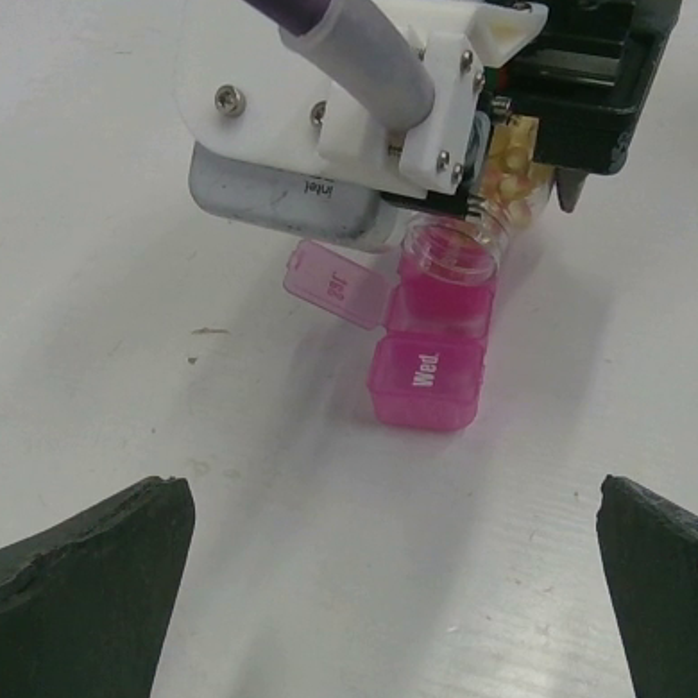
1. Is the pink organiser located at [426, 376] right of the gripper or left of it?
Right
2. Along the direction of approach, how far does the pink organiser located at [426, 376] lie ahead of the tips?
3 inches
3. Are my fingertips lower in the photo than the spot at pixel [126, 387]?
Yes
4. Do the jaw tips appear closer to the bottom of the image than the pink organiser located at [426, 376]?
Yes
